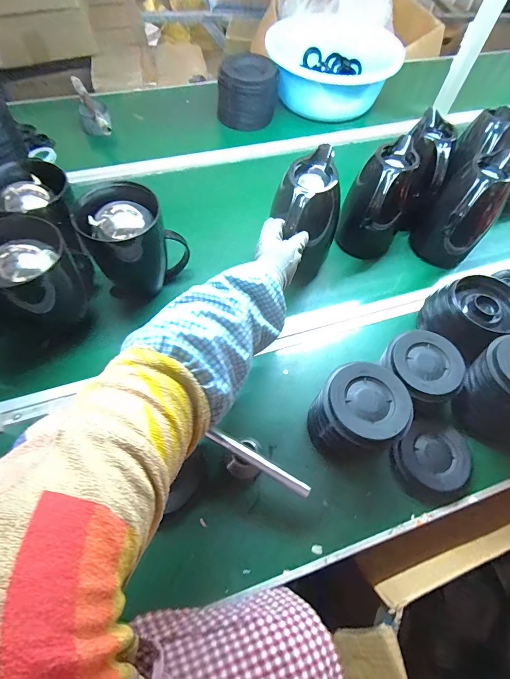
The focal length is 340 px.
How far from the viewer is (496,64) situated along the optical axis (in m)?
1.27

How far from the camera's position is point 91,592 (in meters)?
0.17

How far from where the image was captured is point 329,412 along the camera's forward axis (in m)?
0.46

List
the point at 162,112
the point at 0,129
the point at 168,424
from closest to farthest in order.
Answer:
the point at 168,424 → the point at 0,129 → the point at 162,112

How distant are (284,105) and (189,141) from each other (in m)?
0.30

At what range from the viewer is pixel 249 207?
956mm

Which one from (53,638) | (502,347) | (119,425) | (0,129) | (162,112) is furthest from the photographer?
(162,112)

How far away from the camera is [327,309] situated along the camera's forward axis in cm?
69.2

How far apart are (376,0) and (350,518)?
1855 millimetres

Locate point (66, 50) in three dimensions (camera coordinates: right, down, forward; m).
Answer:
(-0.669, -1.027, 1.197)

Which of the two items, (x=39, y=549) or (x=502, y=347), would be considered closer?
(x=39, y=549)

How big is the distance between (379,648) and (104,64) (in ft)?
5.81

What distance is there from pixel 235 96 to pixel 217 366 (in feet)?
2.88

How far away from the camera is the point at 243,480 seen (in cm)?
51.0

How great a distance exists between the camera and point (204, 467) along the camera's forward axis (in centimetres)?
50.7

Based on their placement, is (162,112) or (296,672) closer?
(296,672)

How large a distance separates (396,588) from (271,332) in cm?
43.1

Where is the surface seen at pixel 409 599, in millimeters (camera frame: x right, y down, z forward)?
(220, 370, 480)

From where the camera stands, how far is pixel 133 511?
8.40 inches

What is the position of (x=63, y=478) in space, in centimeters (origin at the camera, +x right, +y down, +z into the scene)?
(-10.9, 8.0, 19.2)

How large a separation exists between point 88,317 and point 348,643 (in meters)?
0.69

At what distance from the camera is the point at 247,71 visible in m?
0.85

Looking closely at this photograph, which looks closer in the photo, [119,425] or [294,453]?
[119,425]
